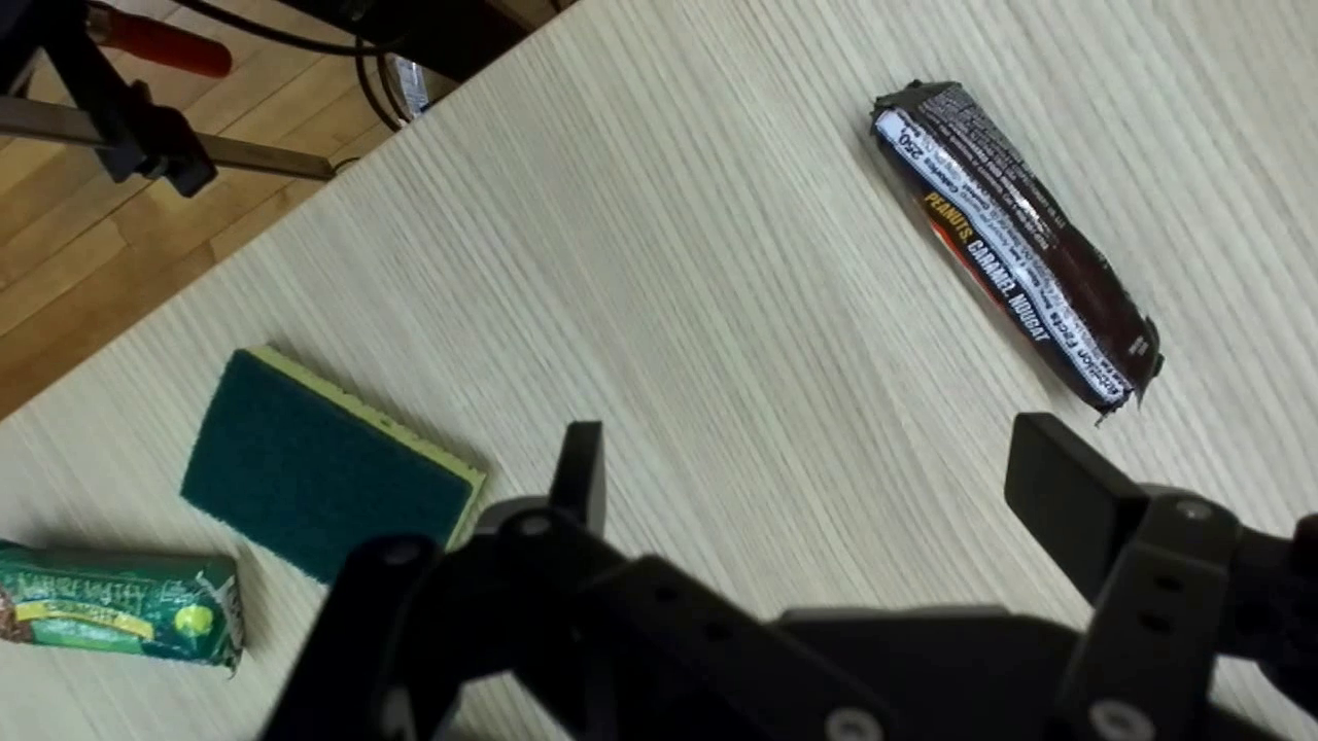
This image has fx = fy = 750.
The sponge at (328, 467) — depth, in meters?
Approx. 0.293m.
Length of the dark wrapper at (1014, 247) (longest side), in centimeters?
Approx. 12.3cm.
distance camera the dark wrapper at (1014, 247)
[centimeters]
Approx. 23.0cm.
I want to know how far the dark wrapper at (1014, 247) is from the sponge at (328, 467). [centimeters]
Approx. 25.7cm.
